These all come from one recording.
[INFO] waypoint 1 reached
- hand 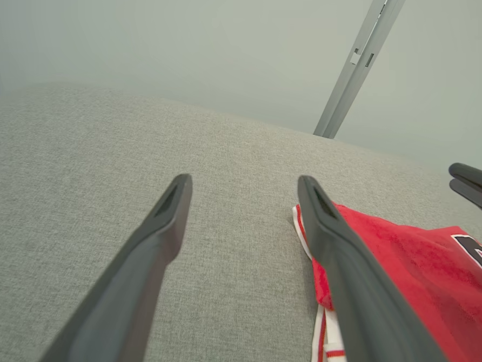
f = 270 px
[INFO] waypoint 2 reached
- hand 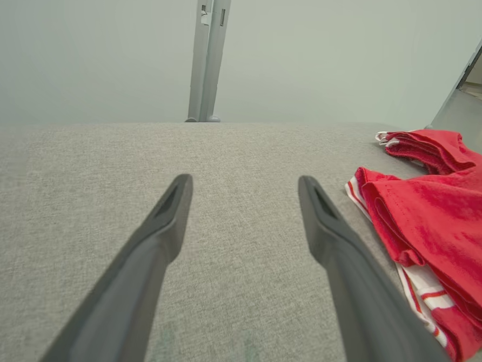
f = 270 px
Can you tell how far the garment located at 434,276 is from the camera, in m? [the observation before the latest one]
0.221
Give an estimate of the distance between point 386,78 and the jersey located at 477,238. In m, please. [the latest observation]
0.809
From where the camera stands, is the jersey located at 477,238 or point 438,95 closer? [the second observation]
jersey located at 477,238
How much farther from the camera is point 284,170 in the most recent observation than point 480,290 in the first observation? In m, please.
0.091
